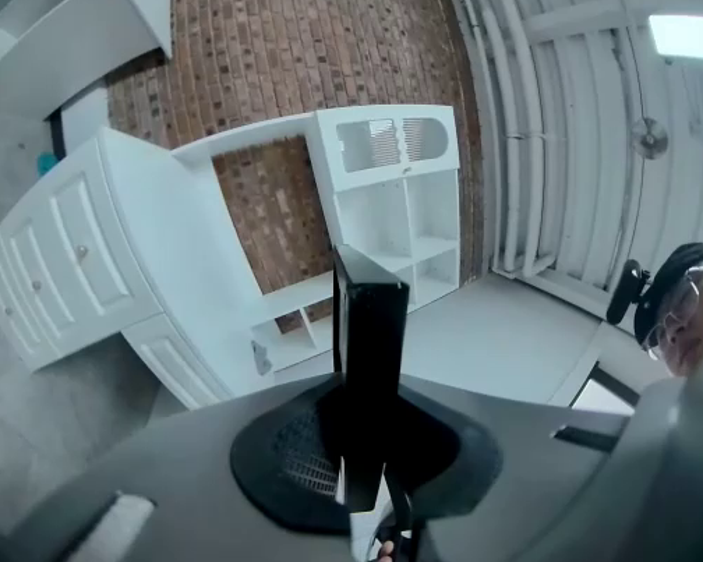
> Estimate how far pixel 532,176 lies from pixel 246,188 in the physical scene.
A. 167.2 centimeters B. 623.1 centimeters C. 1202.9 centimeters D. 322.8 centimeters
A
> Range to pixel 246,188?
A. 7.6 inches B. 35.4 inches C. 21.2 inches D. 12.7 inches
B
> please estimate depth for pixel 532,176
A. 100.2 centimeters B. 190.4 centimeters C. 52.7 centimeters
A
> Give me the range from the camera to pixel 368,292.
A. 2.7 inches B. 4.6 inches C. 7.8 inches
A
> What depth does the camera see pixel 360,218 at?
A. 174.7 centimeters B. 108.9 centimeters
B
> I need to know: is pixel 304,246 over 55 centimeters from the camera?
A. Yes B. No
A
